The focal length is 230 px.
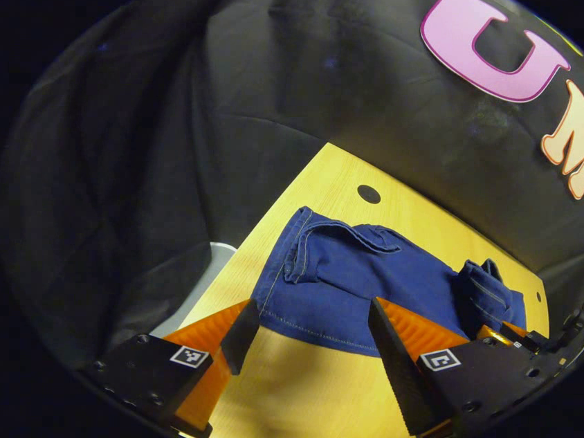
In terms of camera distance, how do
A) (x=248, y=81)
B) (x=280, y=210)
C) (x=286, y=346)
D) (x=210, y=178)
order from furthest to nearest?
(x=210, y=178) → (x=248, y=81) → (x=280, y=210) → (x=286, y=346)

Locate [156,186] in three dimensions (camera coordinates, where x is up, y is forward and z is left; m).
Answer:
(0.094, 0.509, 0.366)

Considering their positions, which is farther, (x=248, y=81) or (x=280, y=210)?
(x=248, y=81)

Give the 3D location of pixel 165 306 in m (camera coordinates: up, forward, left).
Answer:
(-0.399, 0.727, 0.522)

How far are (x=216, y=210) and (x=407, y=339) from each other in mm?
759

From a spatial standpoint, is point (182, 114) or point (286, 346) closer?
point (286, 346)

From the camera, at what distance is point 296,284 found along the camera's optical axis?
25.1 centimetres

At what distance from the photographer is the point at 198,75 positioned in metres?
0.374

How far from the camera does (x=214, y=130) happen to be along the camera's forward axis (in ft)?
1.677

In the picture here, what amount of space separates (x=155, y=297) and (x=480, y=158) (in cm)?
108.7

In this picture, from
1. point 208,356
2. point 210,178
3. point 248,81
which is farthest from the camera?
point 210,178

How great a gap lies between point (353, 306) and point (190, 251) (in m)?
0.690

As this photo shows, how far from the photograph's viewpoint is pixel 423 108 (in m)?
0.327

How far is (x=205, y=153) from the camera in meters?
0.568

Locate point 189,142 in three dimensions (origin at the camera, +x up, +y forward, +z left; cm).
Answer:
(22.7, 51.5, 28.1)

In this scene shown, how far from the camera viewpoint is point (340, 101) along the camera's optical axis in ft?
1.330

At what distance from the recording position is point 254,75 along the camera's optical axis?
15.42 inches

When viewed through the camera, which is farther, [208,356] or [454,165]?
[454,165]

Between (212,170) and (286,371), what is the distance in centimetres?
60.1

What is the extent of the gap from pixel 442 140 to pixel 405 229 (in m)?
0.232

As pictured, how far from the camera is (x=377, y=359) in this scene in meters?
0.207

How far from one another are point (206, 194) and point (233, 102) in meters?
0.358

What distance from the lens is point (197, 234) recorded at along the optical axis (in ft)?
2.496
